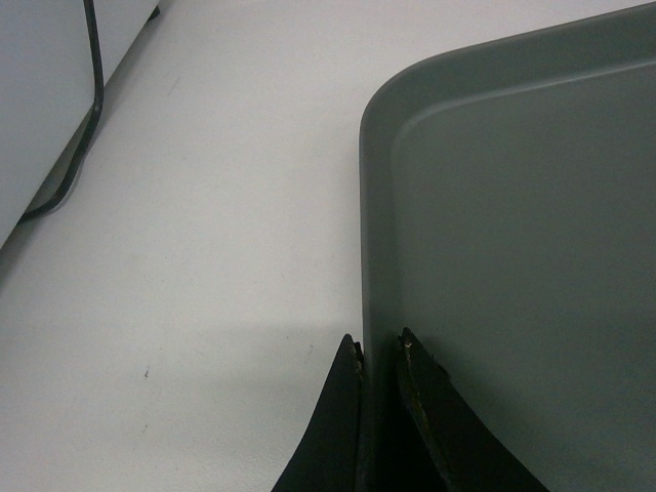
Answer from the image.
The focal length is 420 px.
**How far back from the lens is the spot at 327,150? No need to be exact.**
17cm

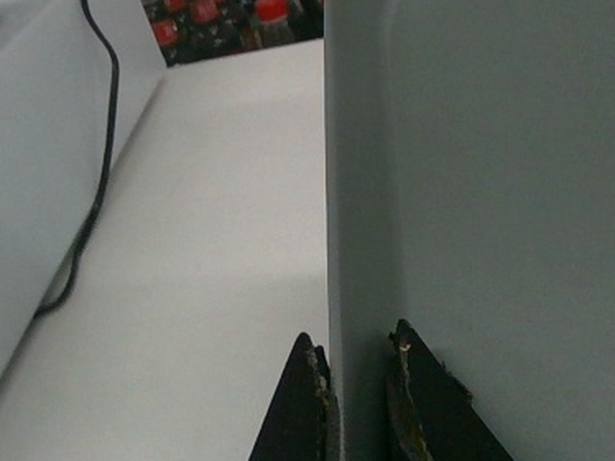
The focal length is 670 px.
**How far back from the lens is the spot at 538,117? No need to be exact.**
13cm

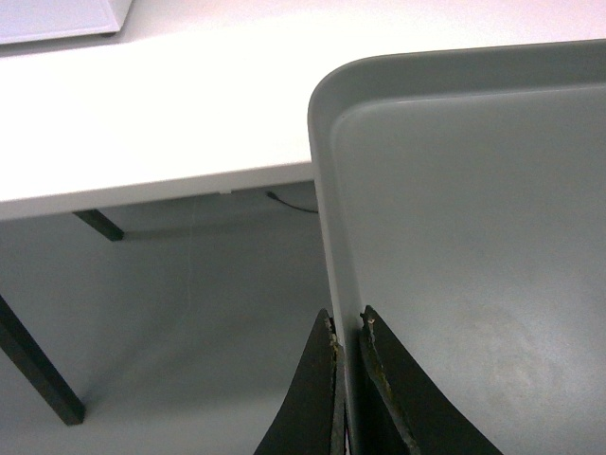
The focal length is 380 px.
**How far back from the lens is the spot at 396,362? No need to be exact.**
8cm

